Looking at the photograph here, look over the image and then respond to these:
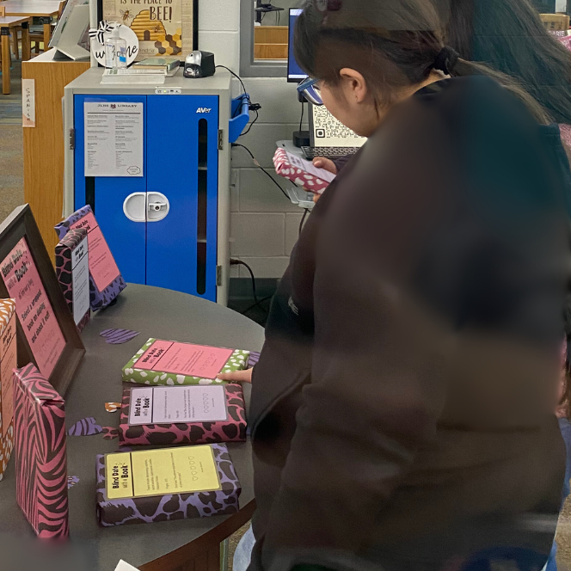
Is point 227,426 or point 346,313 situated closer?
point 346,313

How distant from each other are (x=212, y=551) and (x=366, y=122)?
613mm

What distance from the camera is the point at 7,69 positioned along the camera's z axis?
6.43 meters

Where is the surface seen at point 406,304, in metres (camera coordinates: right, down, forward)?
(0.09, 0.01, 0.63)

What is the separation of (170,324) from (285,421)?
616mm

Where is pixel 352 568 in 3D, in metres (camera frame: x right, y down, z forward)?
(0.05, 0.23, 0.72)

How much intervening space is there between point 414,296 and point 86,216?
2.63 ft

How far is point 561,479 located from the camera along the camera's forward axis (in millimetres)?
734

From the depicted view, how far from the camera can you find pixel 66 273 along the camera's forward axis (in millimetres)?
1213

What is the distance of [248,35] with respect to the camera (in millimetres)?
1204

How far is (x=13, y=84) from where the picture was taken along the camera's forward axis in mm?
5741

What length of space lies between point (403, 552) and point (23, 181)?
250cm

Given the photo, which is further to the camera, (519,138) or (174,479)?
(174,479)

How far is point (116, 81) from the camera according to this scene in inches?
91.6

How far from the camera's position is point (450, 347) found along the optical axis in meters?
0.64

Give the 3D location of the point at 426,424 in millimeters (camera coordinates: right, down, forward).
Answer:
(104, 103, 650)

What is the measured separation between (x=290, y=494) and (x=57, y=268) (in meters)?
0.64

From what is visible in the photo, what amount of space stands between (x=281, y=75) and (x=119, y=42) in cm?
163

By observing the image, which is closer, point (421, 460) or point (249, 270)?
point (421, 460)

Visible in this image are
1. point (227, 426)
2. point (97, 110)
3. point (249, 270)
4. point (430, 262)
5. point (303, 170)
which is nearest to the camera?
point (430, 262)

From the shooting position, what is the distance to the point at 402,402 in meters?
0.64

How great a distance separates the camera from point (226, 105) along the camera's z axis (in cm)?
207

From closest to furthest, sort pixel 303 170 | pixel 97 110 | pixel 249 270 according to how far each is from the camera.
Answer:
pixel 303 170 < pixel 249 270 < pixel 97 110
